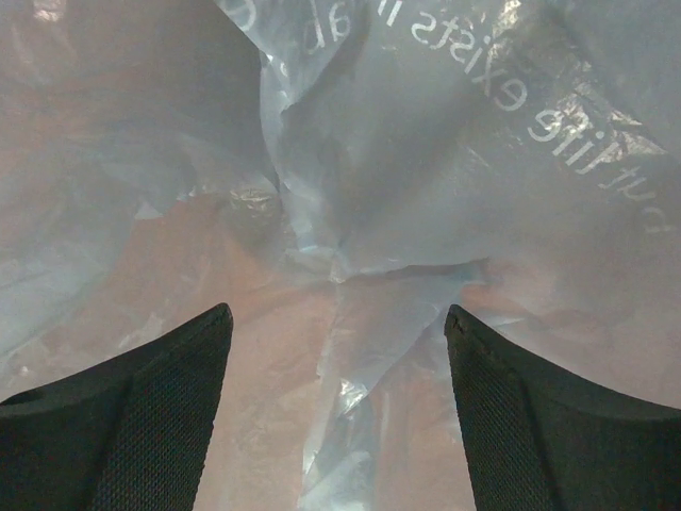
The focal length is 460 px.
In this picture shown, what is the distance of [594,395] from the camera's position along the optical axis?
74 millimetres

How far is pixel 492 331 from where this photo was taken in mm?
113

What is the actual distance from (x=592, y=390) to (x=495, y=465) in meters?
0.029

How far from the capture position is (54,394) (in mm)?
76

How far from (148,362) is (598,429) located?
0.080 meters

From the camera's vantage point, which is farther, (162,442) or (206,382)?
(206,382)

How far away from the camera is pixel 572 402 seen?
6.8cm

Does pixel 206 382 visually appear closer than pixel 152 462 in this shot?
No

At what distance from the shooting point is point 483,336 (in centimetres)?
10.9

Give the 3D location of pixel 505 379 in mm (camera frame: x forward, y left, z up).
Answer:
(87, -32, -24)

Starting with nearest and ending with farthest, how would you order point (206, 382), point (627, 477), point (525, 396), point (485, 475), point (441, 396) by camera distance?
point (627, 477)
point (525, 396)
point (485, 475)
point (206, 382)
point (441, 396)

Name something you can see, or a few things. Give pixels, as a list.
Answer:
- crinkled bag [504,192]

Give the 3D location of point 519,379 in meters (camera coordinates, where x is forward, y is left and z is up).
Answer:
(0.083, -0.033, -0.023)

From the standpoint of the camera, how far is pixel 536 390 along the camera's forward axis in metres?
0.077

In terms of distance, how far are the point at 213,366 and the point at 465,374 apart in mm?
69

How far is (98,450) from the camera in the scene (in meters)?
0.073

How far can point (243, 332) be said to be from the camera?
0.712ft
